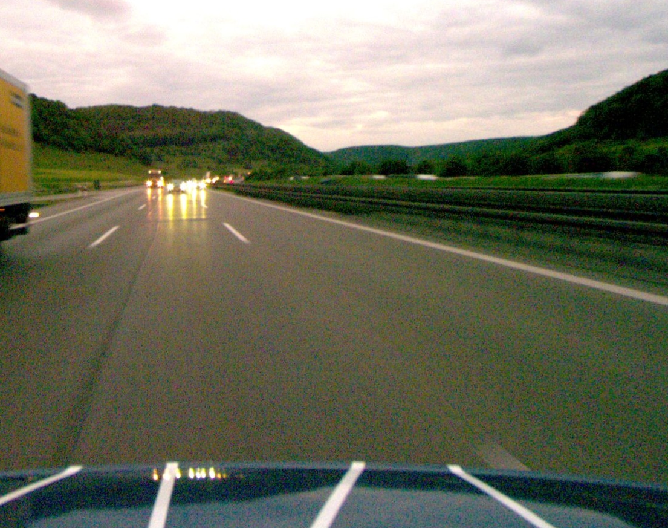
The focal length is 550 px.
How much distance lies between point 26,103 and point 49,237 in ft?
20.0

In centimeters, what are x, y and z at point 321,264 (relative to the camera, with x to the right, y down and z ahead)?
(-31, 0, 1049)

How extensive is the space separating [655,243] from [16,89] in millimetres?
10978

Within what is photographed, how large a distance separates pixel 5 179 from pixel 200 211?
56.1ft

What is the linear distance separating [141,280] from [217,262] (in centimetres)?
209

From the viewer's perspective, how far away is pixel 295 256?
454 inches

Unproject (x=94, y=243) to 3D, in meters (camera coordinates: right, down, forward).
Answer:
(-6.43, -0.44, 13.93)

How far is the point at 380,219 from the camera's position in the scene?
20.1 metres

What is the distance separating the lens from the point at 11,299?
24.0ft

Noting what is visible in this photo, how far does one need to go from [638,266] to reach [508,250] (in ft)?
7.58

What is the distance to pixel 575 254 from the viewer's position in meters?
12.1

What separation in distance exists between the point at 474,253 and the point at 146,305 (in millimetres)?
7234

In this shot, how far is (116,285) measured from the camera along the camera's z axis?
8396 mm

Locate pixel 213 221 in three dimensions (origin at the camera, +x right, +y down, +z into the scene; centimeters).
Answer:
(-455, -155, 2048)

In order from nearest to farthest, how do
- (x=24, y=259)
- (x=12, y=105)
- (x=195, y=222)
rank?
(x=12, y=105) < (x=24, y=259) < (x=195, y=222)

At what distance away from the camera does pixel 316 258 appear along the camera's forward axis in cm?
1118

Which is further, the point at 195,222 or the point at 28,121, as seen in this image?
the point at 195,222

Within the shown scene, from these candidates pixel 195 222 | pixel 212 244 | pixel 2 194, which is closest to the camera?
pixel 2 194

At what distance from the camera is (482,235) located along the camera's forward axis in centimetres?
1528

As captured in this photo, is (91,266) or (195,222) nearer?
(91,266)

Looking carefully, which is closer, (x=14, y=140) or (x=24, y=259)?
(x=14, y=140)

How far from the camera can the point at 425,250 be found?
12.5m

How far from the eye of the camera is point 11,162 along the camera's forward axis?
9.25m
